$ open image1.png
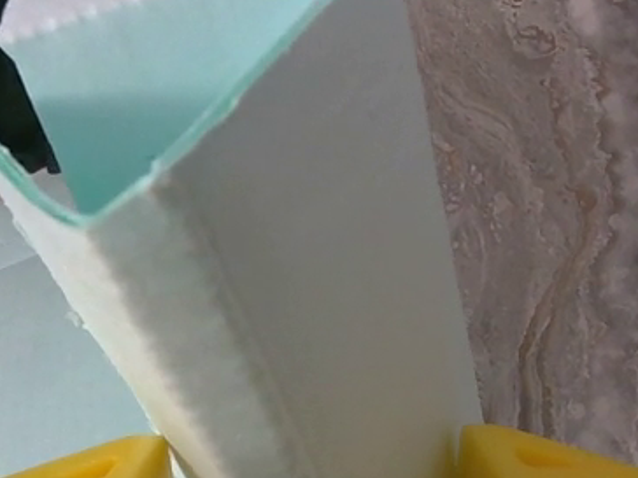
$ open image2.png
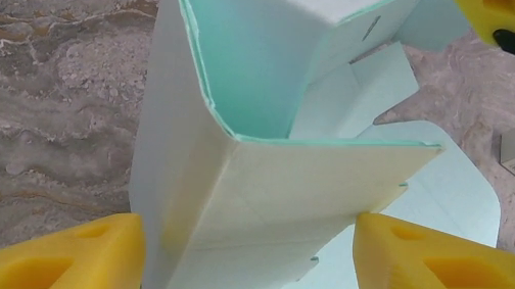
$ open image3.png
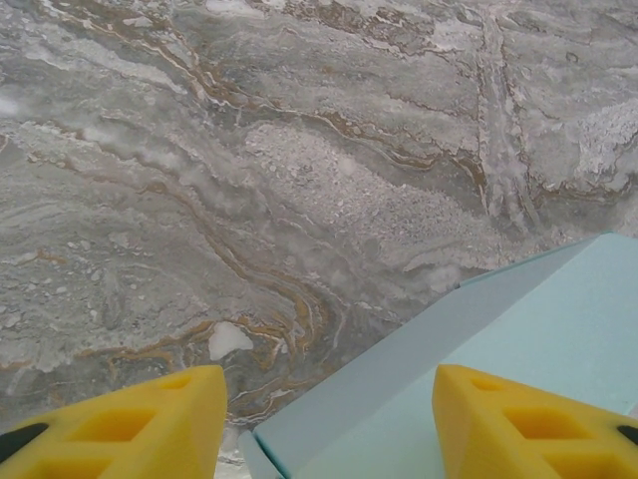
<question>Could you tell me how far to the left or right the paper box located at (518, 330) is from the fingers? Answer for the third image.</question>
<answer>5.8 centimeters to the right</answer>
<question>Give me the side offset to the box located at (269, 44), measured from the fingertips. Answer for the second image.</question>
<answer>0.3 centimeters to the right</answer>
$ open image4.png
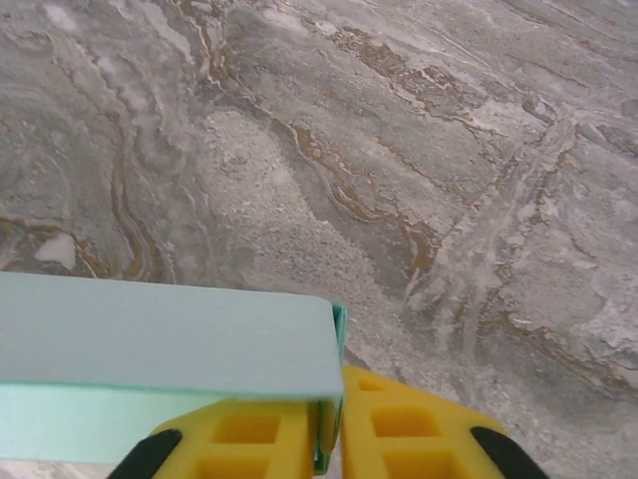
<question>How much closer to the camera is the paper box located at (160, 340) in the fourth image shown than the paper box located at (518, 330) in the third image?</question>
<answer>4.0 centimeters</answer>
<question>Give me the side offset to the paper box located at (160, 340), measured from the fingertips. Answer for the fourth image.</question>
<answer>3.4 centimeters to the left</answer>
